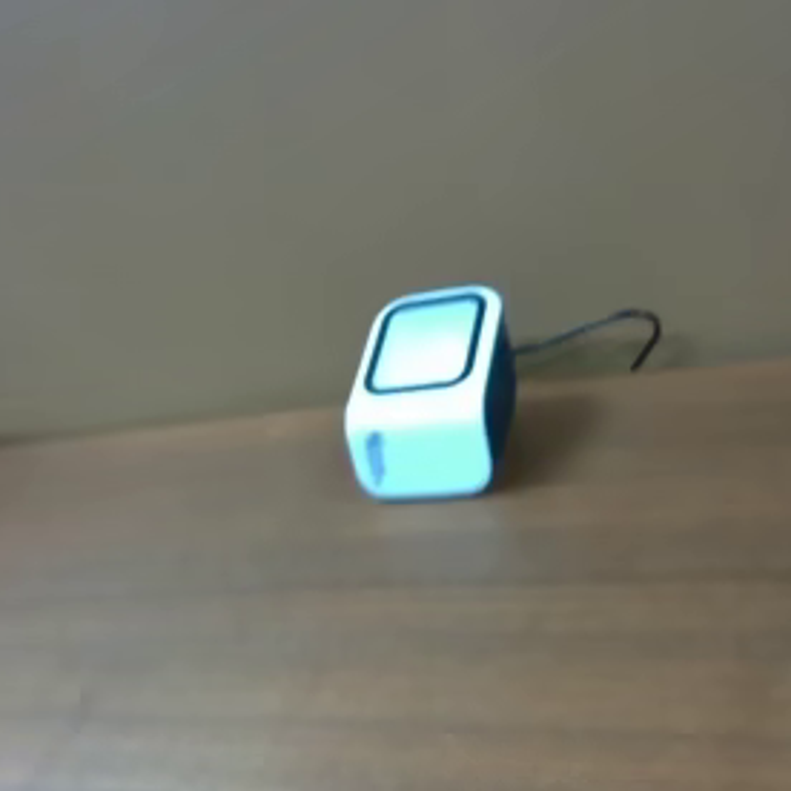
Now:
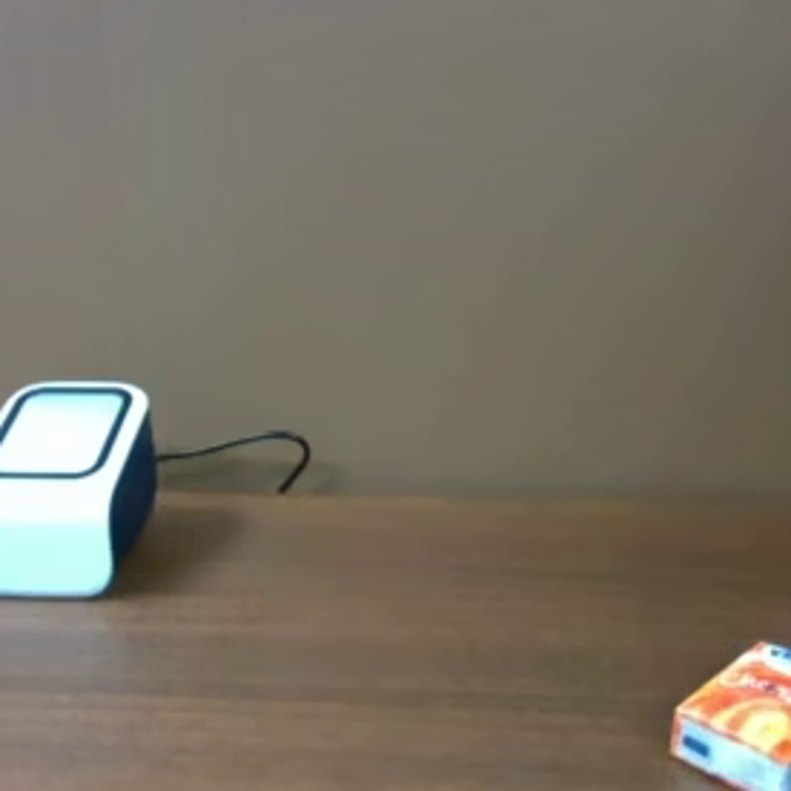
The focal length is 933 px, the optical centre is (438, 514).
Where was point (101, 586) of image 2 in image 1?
[483, 483]
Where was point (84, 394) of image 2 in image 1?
[444, 303]
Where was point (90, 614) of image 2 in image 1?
[478, 511]
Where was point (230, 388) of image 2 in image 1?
[572, 274]
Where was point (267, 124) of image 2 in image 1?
out of view
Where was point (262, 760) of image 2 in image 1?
[663, 642]
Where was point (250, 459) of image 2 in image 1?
[600, 341]
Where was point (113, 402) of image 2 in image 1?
[470, 308]
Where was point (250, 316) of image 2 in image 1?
[586, 198]
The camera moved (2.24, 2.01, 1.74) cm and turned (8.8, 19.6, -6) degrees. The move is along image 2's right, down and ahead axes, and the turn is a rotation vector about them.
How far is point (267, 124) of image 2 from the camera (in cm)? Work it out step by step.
Same point in image 1: out of view, so can't triangulate
Depth by eye ≈ 55.3 cm
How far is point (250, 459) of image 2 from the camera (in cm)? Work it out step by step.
Same point in image 1: (600, 341)
Lens distortion: small
With the camera's turn undone = (600, 341) rotated by (-8.8, -19.6, 6) degrees = (287, 488)
Shift in x = 287 - 250 = 37 px
Pixels from centre = 287 - 438 = -151 px
Depth = (focal length * move right - pixels from centre * move ahead) / shift = (933 * 2.24 - (-151) * 1.74) / 37 = (2089.92 - (-262.74)) / 37 = 2352.66 / 37 = 63.6 cm
